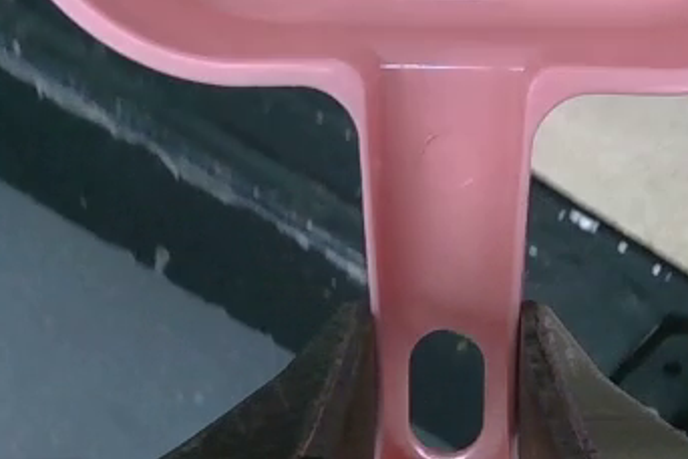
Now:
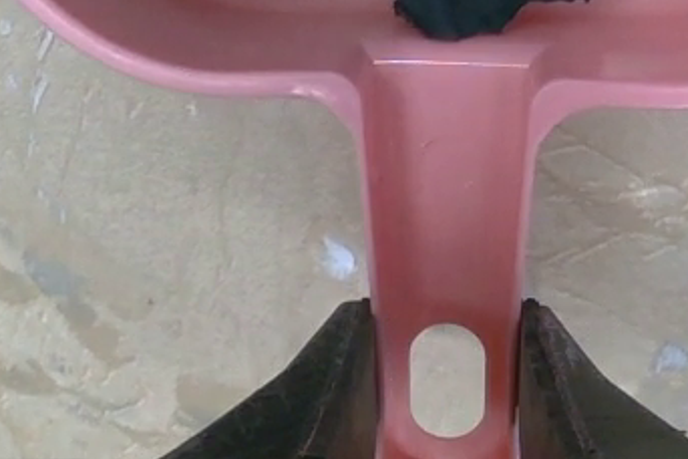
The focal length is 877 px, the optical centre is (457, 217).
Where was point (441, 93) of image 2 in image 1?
moved
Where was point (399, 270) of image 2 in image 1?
moved
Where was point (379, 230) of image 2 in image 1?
moved
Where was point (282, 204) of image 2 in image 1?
out of view
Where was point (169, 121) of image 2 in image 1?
out of view
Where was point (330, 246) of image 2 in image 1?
out of view
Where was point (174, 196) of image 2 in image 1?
out of view
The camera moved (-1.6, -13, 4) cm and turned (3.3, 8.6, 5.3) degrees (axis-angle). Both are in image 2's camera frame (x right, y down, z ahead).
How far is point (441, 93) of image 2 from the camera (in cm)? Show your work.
Match in image 1: it moved, so can't triangulate
Depth by eye ≈ 12.9 cm
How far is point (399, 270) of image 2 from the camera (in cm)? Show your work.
Match in image 1: it moved, so can't triangulate
Depth by eye ≈ 13.9 cm
